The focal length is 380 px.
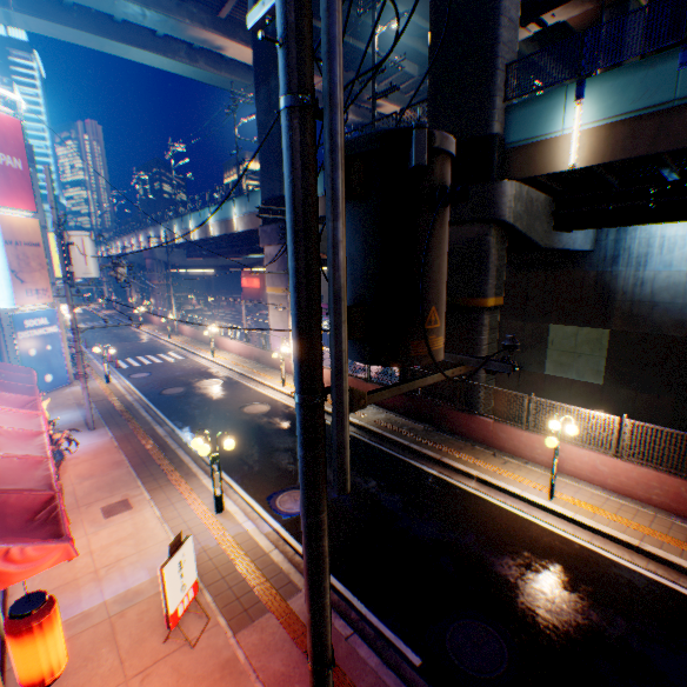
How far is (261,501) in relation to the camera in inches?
425

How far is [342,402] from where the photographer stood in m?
2.57

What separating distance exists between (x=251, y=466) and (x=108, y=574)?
16.9ft

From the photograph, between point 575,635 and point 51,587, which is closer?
point 575,635

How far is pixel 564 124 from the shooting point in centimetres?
1220

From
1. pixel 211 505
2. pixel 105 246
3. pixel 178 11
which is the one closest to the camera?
pixel 211 505

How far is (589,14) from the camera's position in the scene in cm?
2796

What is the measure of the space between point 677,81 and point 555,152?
3.14 metres

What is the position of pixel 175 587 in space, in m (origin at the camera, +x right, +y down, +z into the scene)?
(-2.80, 4.09, 6.25)

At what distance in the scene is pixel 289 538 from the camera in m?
9.27

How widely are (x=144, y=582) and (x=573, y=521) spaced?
10.2 meters

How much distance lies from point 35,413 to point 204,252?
40.4m

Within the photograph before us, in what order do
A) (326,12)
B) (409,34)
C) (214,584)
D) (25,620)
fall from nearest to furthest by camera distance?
(326,12), (25,620), (214,584), (409,34)

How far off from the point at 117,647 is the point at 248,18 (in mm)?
9016

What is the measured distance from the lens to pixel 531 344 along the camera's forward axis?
74.4 ft

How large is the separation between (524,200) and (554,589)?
1256 cm

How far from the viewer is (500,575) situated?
26.1ft

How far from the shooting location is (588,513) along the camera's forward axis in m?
9.58

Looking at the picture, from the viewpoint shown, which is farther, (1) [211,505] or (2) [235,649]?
(1) [211,505]

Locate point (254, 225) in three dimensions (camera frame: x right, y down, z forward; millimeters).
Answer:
(-6658, -8849, 28638)

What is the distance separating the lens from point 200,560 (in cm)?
834

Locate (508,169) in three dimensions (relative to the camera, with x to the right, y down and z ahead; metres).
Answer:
(6.03, -6.30, 13.76)

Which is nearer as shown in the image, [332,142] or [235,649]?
[332,142]
